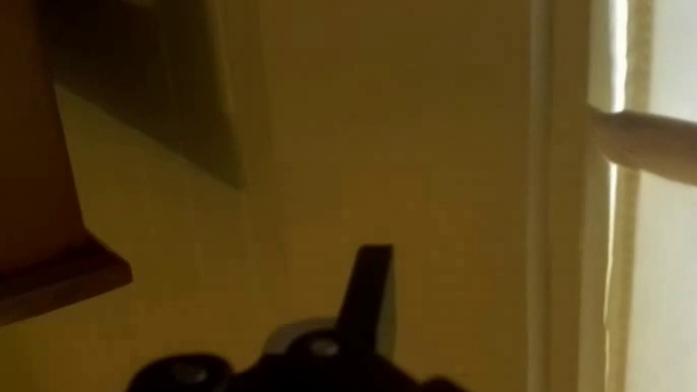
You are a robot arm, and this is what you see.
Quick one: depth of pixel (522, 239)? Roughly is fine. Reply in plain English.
From the viewpoint of this photo, pixel (522, 239) is 224 millimeters away.
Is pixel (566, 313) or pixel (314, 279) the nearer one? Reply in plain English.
The nearer to the camera, of pixel (566, 313) and pixel (314, 279), is pixel (566, 313).
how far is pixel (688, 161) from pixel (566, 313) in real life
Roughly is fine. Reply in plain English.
Between pixel (566, 313) and pixel (688, 161), the distance is 67 millimeters.
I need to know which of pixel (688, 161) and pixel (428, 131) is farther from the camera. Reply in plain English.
Ranking pixel (688, 161) and pixel (428, 131) by depth, the farther comes out as pixel (428, 131).
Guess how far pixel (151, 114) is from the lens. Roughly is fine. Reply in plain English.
Pixel (151, 114) lies at roughly 502 millimeters from the camera.
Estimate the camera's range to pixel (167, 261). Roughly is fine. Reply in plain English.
The camera is separated from pixel (167, 261) by 563 millimeters.
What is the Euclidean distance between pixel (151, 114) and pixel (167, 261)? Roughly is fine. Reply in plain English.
Straight-line distance, pixel (151, 114) to pixel (167, 261): 117 millimeters.
